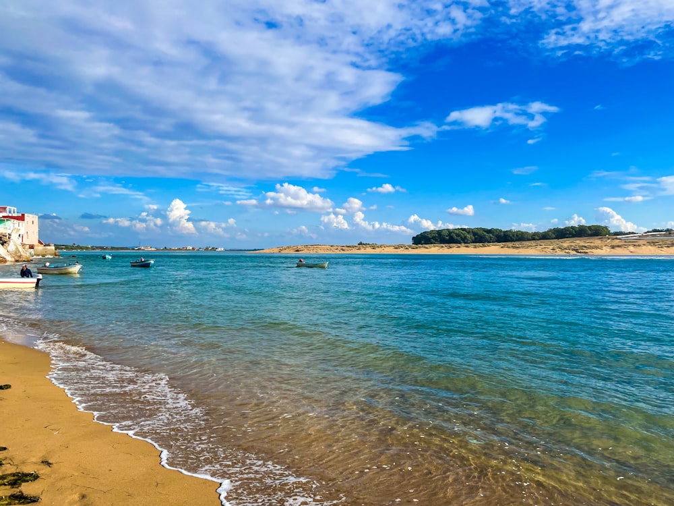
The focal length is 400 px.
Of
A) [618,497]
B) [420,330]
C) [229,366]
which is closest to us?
[618,497]

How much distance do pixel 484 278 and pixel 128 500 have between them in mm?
42153

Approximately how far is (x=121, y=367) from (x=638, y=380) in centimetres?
1390

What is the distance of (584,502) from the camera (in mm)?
5344

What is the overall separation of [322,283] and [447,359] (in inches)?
1177

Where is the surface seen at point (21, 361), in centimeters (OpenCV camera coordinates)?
(-912, 315, 1162)

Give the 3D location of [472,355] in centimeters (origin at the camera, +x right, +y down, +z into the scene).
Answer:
(430, 323, 1271)

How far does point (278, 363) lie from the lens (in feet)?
39.0

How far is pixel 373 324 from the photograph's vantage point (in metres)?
18.2

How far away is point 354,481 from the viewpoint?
5633 millimetres

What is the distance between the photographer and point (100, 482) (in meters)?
5.22

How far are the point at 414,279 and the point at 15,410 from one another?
38.4 metres

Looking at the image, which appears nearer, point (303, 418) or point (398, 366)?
point (303, 418)

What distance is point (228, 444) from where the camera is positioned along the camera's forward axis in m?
6.71

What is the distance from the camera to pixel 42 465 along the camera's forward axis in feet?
18.2

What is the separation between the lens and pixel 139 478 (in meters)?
5.41

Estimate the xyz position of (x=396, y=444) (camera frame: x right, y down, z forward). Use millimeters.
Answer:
(1020, 3278, 6859)

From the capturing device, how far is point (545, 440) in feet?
23.4

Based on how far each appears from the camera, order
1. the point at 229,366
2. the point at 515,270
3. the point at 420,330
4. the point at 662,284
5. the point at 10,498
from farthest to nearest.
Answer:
1. the point at 515,270
2. the point at 662,284
3. the point at 420,330
4. the point at 229,366
5. the point at 10,498

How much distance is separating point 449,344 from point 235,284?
29.8 meters

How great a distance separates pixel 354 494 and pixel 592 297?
27.1 m

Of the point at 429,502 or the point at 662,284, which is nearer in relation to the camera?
the point at 429,502

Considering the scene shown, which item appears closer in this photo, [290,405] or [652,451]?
[652,451]
